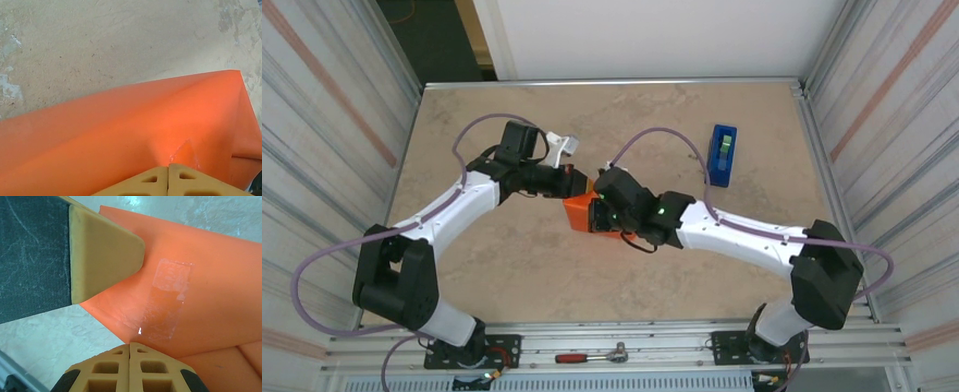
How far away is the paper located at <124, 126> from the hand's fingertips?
~2.5 cm
